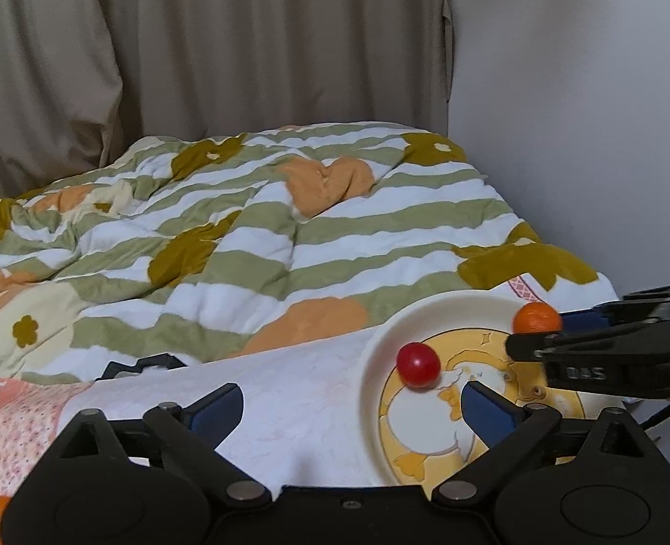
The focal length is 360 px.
[request] Which one's further back, pixel 361,1 or pixel 113,205?
1) pixel 361,1
2) pixel 113,205
[reply] 1
[request] How far back from the lens is pixel 362,41?
1) 24 inches
2) 43 inches
[reply] 2
[request] Say the depth of pixel 533,126.
1) 83 inches
2) 30 inches
3) 50 inches
[reply] 2
[request] Can you tell how much farther the camera is from pixel 219,174 than from pixel 439,264?
1) 14 inches
2) 23 inches
[reply] 1
[request] i need the depth for pixel 477,113
1) 191 inches
2) 39 inches
3) 67 inches
4) 113 inches
[reply] 2
